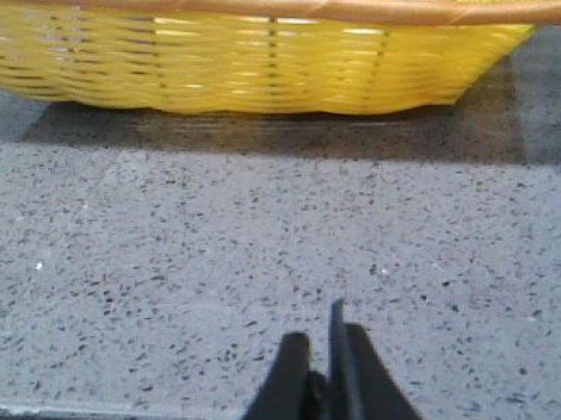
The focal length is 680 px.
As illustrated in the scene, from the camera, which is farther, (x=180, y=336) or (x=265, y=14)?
(x=265, y=14)

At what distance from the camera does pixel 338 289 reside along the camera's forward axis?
0.712 ft

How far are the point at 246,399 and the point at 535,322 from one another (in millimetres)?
86

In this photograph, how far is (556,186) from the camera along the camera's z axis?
25.2 centimetres

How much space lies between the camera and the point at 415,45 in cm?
24.2

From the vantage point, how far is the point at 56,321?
0.22m

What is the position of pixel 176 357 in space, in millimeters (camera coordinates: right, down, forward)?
(-30, 42, 200)

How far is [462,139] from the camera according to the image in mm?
287

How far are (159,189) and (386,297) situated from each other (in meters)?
0.11

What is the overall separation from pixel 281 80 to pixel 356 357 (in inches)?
7.33

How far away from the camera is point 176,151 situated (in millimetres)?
298

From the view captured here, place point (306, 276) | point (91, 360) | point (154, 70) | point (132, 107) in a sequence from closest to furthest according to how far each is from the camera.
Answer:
point (91, 360), point (306, 276), point (154, 70), point (132, 107)

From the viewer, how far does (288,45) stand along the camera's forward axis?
0.25 m

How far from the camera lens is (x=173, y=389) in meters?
0.19

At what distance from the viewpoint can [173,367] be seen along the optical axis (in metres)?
0.20

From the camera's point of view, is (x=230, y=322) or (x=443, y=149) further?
(x=443, y=149)

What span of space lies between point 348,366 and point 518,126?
223 millimetres

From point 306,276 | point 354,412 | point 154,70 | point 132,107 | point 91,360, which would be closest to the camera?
point 354,412

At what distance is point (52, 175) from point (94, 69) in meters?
0.05

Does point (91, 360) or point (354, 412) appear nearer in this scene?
point (354, 412)

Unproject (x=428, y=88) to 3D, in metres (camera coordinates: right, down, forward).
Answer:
(0.059, -0.048, 0.269)

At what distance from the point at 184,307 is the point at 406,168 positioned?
0.11 m

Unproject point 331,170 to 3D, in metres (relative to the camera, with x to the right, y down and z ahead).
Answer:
(0.021, -0.016, 0.275)
